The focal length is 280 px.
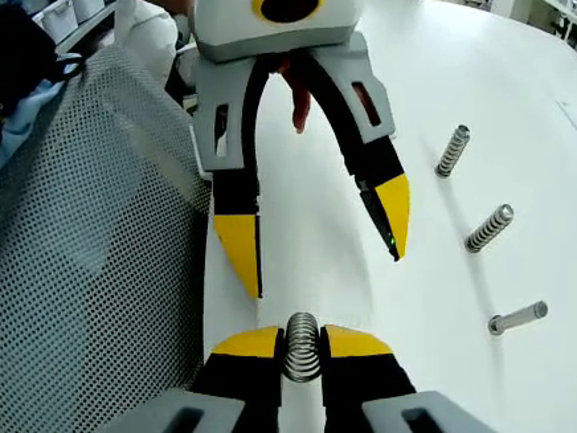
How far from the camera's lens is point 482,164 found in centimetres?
24.1

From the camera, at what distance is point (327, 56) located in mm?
126

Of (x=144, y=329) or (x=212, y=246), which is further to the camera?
(x=212, y=246)

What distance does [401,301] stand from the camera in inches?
7.38

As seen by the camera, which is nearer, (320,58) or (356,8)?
(356,8)

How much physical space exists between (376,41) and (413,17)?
0.197 meters

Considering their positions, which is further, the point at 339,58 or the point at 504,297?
the point at 504,297

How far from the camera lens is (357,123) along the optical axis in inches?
5.20

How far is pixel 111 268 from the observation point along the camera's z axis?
0.172m

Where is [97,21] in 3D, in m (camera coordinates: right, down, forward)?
(-1.195, -1.139, 1.077)

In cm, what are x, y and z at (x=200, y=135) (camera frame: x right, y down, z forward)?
(-4.5, -4.0, 13.1)

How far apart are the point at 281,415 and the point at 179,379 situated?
8.6 centimetres

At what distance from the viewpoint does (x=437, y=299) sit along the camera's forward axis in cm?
18.4

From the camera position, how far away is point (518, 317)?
0.441 ft

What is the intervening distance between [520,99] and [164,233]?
1.685ft

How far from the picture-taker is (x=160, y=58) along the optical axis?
29.65 inches

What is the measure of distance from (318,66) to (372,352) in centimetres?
13.2
